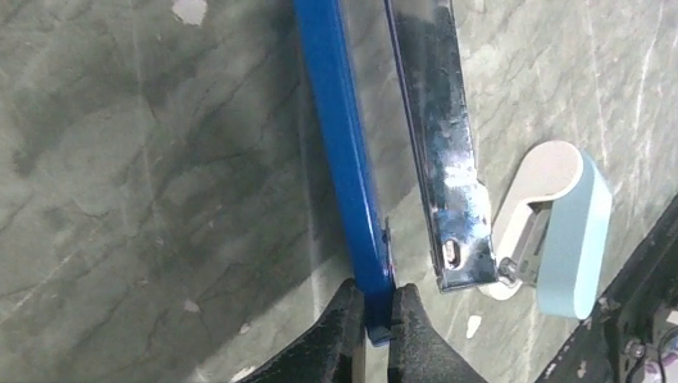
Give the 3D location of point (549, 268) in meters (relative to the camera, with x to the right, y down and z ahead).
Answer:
(0.078, 0.028, 0.195)

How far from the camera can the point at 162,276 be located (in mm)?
133

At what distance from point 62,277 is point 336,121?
0.07 meters

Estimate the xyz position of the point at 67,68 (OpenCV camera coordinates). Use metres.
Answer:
(-0.051, -0.023, 0.113)

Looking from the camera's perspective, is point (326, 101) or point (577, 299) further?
point (577, 299)

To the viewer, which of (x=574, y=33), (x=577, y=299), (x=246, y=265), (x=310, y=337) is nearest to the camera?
(x=310, y=337)

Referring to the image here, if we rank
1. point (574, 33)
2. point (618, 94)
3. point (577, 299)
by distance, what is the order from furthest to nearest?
point (618, 94), point (574, 33), point (577, 299)

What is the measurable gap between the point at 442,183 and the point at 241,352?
0.07 meters

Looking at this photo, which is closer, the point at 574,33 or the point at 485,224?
the point at 485,224

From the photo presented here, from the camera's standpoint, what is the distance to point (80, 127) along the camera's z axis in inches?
4.59

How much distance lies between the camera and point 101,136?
0.392ft

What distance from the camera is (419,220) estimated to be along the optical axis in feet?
0.61

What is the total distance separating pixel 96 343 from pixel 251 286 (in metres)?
0.04

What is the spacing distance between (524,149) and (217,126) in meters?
0.13

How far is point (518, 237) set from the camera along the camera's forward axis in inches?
8.44

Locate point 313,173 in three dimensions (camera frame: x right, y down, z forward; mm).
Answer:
(-6, -5, 155)

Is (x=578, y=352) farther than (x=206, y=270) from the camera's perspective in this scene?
Yes

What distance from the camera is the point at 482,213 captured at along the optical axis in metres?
0.14

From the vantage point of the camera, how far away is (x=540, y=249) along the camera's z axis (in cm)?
20.4

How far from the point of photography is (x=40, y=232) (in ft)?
0.38

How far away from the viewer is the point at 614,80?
0.26 m

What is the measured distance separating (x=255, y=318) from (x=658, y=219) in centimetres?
29.7

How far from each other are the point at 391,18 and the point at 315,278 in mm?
76
